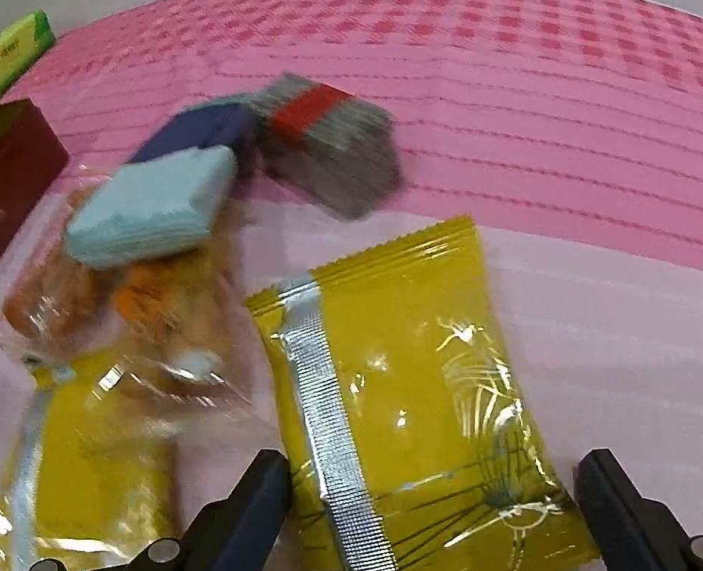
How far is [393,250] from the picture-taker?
0.127 m

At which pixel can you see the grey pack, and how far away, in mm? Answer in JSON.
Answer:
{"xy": [330, 147], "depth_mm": 143}

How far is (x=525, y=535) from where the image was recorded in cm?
8.8

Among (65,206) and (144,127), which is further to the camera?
(144,127)

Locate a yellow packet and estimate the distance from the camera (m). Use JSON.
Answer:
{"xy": [414, 411], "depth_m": 0.105}

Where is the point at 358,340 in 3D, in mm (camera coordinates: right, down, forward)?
(2, 14, 116)

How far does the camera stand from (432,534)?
3.60 inches

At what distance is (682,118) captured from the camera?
0.590 feet

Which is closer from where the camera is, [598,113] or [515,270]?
[515,270]

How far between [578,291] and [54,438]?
174mm

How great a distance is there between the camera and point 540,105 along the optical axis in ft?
0.633

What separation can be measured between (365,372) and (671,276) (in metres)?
0.113

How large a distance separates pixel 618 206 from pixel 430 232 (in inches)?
3.30

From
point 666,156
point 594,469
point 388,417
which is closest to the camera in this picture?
point 594,469

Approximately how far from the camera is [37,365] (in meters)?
0.141

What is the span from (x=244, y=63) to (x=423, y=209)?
17.2cm

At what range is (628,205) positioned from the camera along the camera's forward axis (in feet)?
0.502

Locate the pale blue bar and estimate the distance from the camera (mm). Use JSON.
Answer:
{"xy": [153, 200], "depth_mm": 135}

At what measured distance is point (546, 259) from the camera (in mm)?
145

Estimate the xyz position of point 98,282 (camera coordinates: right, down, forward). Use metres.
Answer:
(-0.099, -0.004, 0.160)
